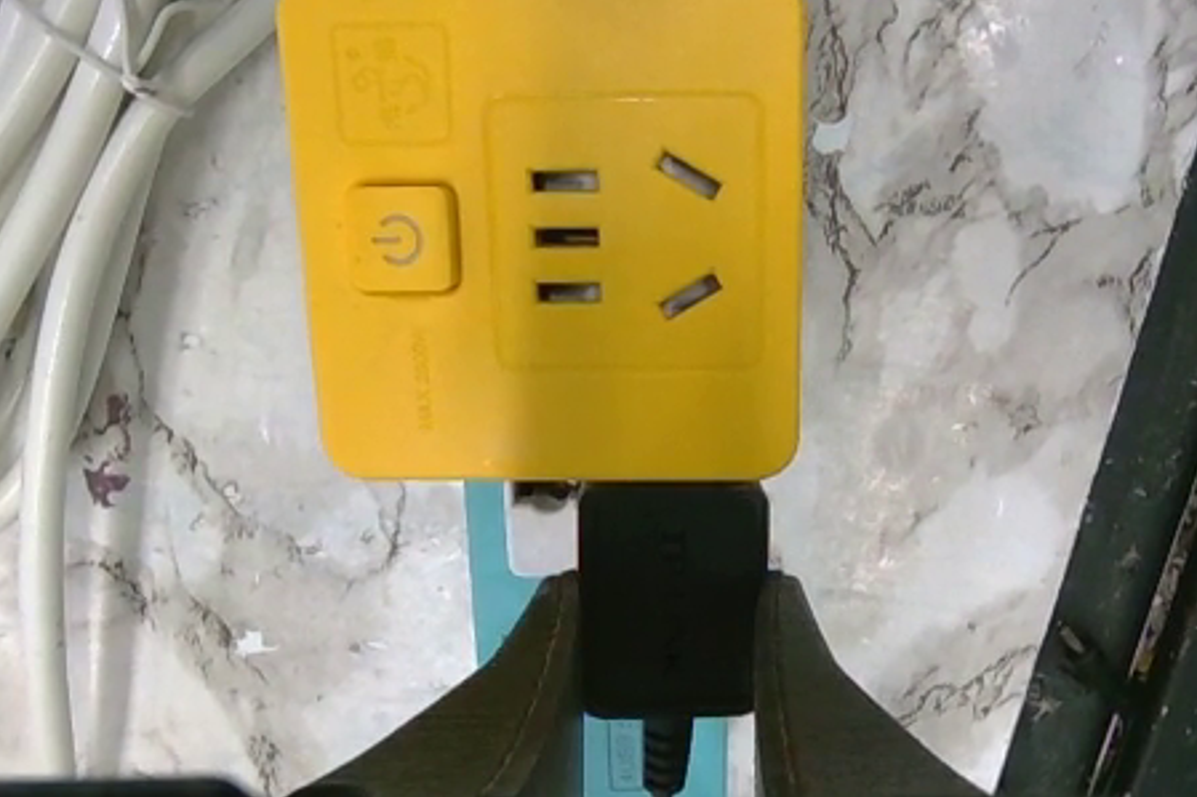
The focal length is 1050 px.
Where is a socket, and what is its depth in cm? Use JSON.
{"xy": [590, 321], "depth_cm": 12.2}
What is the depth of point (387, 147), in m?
0.12
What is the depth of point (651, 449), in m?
0.13
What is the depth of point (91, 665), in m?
0.23
